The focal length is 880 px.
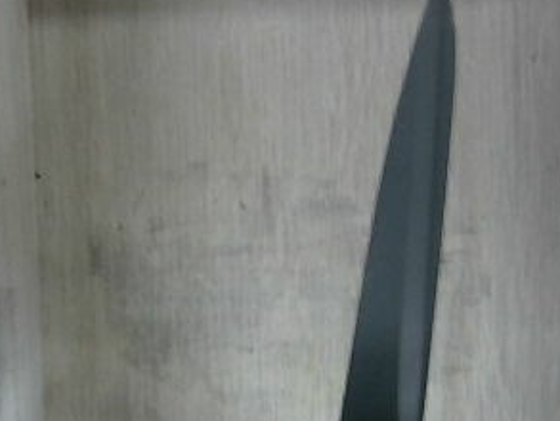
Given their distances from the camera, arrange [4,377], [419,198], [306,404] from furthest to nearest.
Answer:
[306,404], [4,377], [419,198]

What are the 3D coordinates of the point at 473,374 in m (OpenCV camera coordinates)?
(0.055, 0.047, 0.249)

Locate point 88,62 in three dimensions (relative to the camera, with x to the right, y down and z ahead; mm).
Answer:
(-54, -41, 255)

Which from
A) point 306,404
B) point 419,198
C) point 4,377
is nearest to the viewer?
point 419,198

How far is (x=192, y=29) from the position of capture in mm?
255

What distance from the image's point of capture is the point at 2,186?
0.745 ft

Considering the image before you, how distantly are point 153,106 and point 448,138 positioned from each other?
0.134 m

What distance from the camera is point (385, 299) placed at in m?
0.132

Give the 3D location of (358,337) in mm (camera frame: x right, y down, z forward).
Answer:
(12, 19, 133)

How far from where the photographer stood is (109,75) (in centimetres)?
25.5

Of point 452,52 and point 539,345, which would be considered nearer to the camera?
point 452,52

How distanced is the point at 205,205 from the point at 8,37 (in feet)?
0.224

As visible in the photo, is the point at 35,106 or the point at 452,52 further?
the point at 35,106

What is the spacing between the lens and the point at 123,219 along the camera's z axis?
0.829ft

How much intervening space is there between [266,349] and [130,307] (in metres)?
0.041

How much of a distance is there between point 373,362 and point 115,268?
135 mm

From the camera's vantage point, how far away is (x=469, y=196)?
252 mm

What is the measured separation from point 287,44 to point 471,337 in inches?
3.86

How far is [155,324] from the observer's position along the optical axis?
25.1 centimetres

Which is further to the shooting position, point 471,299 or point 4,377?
point 471,299

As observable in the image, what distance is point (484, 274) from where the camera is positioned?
25.1 centimetres

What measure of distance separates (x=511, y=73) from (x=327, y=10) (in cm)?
5.5

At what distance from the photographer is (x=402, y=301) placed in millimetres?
132
